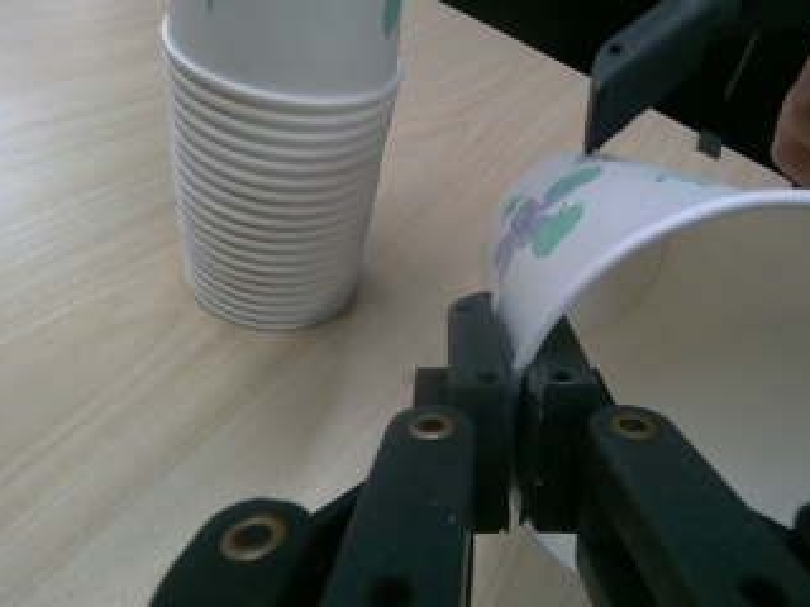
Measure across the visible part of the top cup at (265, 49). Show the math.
Real size ~ 6.0 cm
Edge pixels: (178, 49), (396, 49)
Size in pixels = 396 - 178 = 218 px
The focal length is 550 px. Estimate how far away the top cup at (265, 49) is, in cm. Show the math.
Distance from the camera = focal length * real size / size in pixels = 550 * 6.0 / 218 = 15.1 cm
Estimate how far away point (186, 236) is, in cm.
20.0
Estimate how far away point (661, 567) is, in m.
0.050
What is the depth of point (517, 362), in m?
0.084
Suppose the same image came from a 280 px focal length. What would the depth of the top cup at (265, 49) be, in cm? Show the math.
Distance from the camera = focal length * real size / size in pixels = 280 * 6.0 / 218 = 7.7 cm
